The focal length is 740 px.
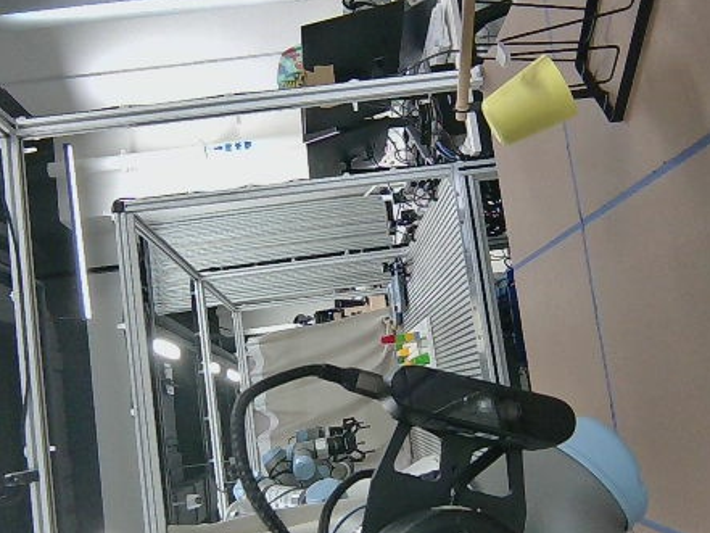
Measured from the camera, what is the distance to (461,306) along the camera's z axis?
7.361 ft

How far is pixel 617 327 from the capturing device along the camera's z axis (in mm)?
955

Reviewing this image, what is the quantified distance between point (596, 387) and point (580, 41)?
0.471m

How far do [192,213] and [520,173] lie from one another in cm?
125.0

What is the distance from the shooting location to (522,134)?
0.832m

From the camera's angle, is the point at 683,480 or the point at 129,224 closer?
the point at 683,480

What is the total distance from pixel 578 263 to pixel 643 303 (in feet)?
0.683

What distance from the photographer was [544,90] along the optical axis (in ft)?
2.633

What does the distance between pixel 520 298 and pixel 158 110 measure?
0.777 metres

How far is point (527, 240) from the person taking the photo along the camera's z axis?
1.325 metres

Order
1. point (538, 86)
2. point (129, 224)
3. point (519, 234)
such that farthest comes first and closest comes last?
point (129, 224)
point (519, 234)
point (538, 86)

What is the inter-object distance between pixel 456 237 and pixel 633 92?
135.3cm

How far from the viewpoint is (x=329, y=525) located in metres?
0.409

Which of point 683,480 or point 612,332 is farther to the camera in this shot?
point 612,332

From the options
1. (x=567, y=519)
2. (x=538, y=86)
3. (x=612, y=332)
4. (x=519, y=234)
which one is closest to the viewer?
(x=567, y=519)

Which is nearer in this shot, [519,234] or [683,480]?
[683,480]

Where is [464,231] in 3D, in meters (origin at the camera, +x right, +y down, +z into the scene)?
(0.313, -0.100, 2.134)

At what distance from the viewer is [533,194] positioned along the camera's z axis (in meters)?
1.249

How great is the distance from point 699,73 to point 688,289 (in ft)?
0.698

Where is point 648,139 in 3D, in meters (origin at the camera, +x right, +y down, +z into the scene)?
(0.316, -0.137, 0.809)

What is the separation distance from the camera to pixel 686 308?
768mm

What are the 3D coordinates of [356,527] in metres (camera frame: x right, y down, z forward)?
(0.001, 0.136, 0.380)

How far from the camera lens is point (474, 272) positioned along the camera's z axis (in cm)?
212.3
